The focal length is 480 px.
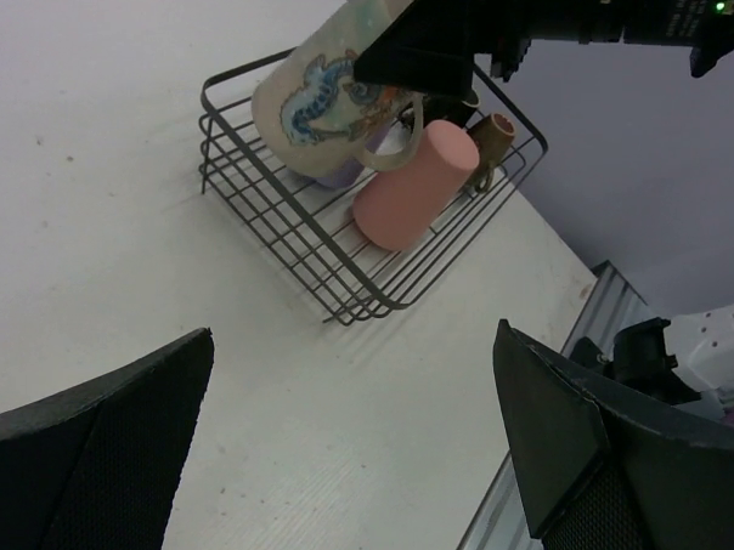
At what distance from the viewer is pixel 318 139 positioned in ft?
1.163

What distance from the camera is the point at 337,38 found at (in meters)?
0.309

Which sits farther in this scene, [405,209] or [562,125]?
[562,125]

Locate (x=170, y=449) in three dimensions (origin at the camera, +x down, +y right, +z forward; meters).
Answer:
(0.044, -0.049, 0.118)

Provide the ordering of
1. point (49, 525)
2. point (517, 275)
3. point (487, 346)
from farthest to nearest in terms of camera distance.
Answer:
point (517, 275) → point (487, 346) → point (49, 525)

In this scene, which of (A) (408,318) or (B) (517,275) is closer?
(A) (408,318)

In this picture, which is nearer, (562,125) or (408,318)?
(408,318)

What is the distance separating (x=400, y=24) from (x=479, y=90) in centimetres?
54.3

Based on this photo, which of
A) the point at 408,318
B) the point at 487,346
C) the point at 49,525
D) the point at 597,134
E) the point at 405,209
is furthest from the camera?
the point at 597,134

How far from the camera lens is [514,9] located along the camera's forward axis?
25.8 cm

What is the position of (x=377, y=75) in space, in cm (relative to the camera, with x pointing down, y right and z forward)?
(-12.6, 0.7, 29.9)

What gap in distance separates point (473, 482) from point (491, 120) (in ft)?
1.428

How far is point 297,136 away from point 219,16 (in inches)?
14.02

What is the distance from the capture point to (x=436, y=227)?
61.5 centimetres

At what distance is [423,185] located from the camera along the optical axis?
455mm

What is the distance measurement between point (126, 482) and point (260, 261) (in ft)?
1.223

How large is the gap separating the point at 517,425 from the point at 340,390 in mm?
336

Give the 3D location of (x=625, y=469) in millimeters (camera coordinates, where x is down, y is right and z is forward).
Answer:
(31, 41, 73)

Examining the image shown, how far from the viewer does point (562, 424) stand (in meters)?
0.093

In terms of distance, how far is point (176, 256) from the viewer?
0.423 meters

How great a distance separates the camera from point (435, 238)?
60.4 centimetres

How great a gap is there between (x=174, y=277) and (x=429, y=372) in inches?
10.65

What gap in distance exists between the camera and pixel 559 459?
94mm
